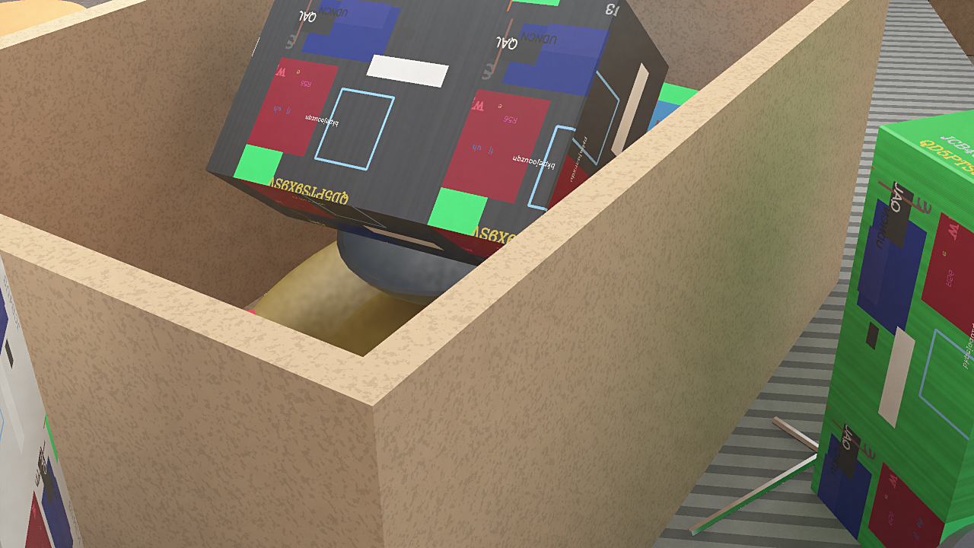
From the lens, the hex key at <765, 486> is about 0.434m away.
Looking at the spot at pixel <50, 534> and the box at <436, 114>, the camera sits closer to the spot at pixel <50, 534>.
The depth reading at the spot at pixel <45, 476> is 0.233m.
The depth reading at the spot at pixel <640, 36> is 0.395m.
